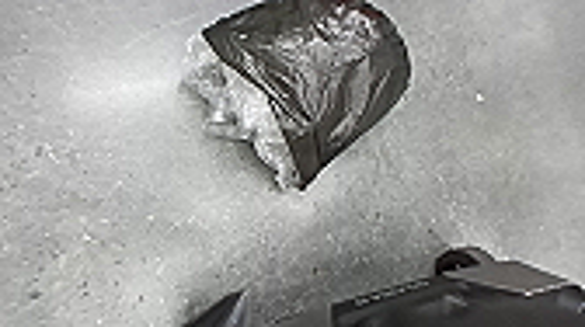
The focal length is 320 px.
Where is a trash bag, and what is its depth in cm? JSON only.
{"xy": [315, 50], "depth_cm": 48.8}
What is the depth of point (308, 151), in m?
0.548
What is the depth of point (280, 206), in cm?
65.9
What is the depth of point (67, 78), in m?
0.551
